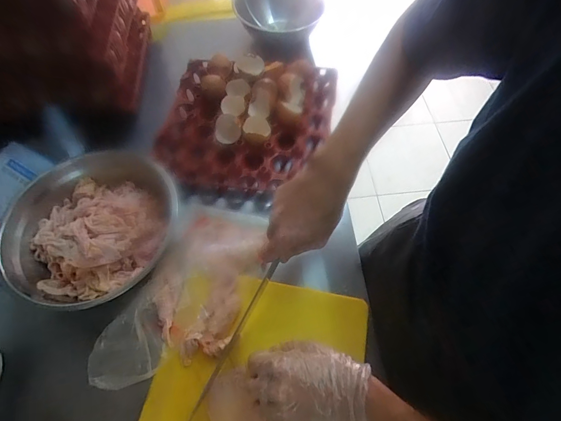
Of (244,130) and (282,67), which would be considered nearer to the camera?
(244,130)

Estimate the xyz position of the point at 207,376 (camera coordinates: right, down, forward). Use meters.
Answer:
(-0.087, 0.199, 0.404)

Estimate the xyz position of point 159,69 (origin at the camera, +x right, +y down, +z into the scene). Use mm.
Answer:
(-261, -304, 728)

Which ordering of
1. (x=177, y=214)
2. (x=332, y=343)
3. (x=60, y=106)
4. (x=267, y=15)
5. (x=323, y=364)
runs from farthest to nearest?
(x=267, y=15) → (x=60, y=106) → (x=177, y=214) → (x=332, y=343) → (x=323, y=364)

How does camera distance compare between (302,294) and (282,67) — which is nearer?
(302,294)

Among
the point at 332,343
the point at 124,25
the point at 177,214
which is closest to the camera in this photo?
the point at 332,343

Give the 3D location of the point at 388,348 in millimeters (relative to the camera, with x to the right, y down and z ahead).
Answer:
(126, 161, 393)

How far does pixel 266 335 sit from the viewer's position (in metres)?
0.424

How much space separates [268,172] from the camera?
1.661 feet

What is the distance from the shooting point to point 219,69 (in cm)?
59.1

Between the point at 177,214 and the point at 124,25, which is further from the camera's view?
the point at 124,25

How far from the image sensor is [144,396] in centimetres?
39.3

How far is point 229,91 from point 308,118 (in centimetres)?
14.4

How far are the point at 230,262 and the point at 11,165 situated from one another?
1.217 ft

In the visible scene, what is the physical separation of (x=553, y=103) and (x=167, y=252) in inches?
18.38

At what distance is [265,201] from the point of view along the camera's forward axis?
1.809 feet

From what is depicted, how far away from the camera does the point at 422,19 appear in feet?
1.079

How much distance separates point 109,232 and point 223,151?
0.667 feet

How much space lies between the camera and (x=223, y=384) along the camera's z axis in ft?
1.315

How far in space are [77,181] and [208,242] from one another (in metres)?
0.228

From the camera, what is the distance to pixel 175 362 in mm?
408

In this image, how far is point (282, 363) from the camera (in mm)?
334

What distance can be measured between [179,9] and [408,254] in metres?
1.074
